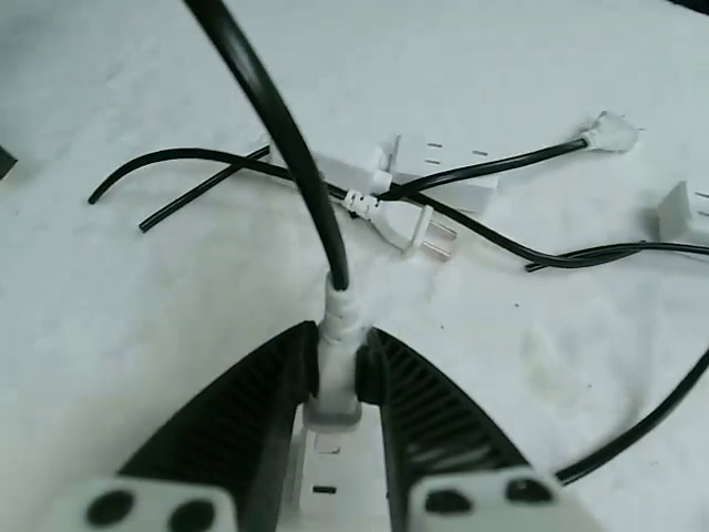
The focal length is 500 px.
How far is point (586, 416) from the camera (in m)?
0.185
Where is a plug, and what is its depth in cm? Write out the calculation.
Pixel: (404, 224)
Edge pixels: (394, 245), (403, 202)
Span in the image = sqrt((403 - 394)^2 + (245 - 202)^2) = 44 px
True span: about 2.1 cm
Depth = focal length * true span / span in the image = 500 * 2.1 / 44 = 23.9 cm
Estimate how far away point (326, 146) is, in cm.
22.8
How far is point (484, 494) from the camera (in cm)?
7.5
